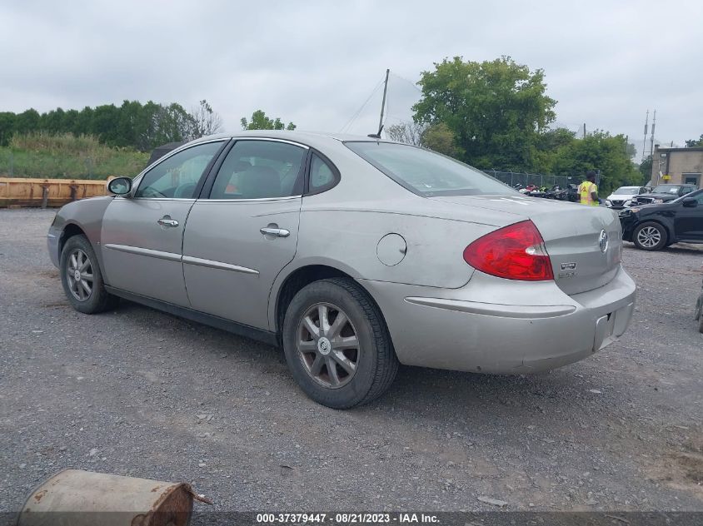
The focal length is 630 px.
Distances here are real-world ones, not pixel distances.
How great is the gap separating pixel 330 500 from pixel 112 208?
330cm

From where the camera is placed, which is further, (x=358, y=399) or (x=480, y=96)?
(x=480, y=96)

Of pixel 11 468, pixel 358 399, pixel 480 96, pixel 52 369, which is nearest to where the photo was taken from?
pixel 11 468

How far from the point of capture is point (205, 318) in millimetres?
4251

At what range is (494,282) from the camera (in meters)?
3.00

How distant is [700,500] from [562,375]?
1.62 m

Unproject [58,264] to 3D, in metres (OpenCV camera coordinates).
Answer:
(-2.62, 0.01, 5.63)

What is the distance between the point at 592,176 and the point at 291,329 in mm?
12309

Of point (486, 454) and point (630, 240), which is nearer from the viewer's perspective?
point (486, 454)

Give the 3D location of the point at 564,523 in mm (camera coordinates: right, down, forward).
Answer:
(853, 1047, 2526)

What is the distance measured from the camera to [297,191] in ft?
12.5

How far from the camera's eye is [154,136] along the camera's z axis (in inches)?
2161

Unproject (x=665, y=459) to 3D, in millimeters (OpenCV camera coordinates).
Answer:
(1560, 978, 3125)

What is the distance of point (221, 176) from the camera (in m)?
4.28

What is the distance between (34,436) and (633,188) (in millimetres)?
37318

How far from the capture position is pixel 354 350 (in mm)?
3463

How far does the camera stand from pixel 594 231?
3.38m

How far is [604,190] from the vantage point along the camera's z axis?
62666 millimetres

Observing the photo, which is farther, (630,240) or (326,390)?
(630,240)

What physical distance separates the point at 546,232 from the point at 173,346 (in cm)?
285

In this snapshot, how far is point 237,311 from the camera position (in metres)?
3.99

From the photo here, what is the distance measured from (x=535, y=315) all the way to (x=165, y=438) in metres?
1.90

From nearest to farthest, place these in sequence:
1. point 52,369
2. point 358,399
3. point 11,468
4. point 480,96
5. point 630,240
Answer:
1. point 11,468
2. point 358,399
3. point 52,369
4. point 630,240
5. point 480,96
